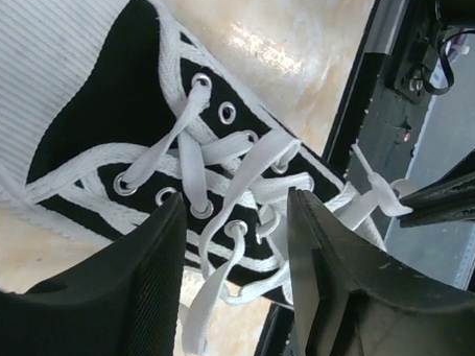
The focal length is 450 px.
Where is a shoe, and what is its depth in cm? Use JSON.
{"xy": [67, 103], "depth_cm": 14.0}
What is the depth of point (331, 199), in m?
0.194
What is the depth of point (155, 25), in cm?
15.2
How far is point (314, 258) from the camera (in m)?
0.094
